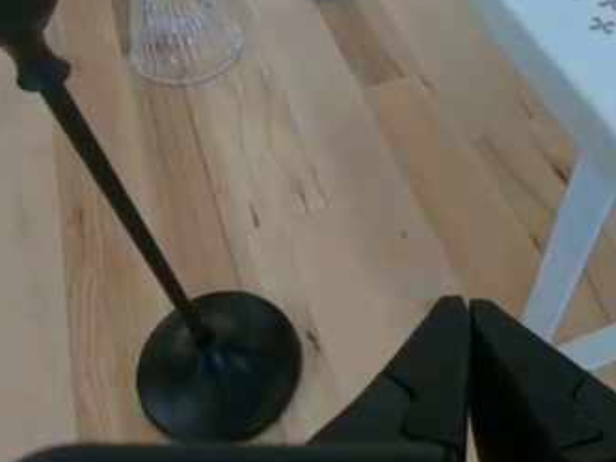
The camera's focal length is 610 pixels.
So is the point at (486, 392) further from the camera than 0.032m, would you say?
Yep.
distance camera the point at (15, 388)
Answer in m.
Roughly 0.277m from the viewpoint.
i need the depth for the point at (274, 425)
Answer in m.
Maybe 0.251m.
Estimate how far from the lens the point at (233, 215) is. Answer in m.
I'd estimate 0.318m.
